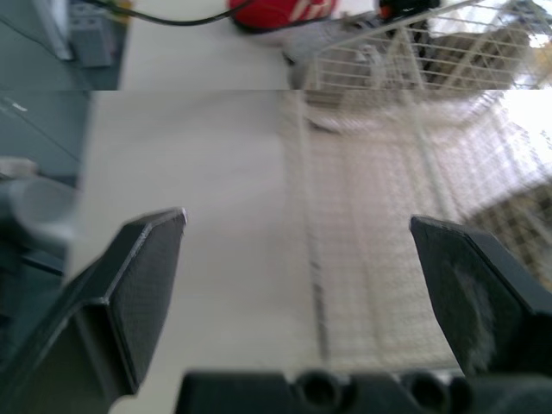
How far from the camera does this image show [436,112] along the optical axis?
394 mm

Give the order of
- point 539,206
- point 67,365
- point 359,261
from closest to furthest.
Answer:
point 67,365 < point 539,206 < point 359,261

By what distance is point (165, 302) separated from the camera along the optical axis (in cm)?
8.7

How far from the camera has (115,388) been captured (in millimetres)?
69

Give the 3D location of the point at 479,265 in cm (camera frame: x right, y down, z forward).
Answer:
(4.4, 1.3, 7.1)

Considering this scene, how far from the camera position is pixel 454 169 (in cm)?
38.8

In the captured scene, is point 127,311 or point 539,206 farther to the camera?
point 539,206

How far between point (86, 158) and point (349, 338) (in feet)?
0.967

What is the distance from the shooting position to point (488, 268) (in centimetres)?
6.9

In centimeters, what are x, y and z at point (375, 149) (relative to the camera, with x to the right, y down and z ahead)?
(11.8, -6.5, 38.8)

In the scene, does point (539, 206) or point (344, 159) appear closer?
point (539, 206)

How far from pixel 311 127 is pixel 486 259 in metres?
0.334

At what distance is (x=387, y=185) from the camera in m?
0.365

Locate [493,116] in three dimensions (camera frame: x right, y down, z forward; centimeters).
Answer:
(27.4, -11.1, 41.5)

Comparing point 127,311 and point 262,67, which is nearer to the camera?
point 127,311

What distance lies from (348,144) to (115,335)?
14.02 inches

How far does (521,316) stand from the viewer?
60 mm

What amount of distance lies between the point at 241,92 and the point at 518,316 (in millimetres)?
374

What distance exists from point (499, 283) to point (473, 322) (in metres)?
0.012

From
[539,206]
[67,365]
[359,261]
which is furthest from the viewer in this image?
[359,261]

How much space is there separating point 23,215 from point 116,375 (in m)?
0.437

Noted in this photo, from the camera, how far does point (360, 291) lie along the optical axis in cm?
30.6

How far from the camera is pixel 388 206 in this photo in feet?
1.156
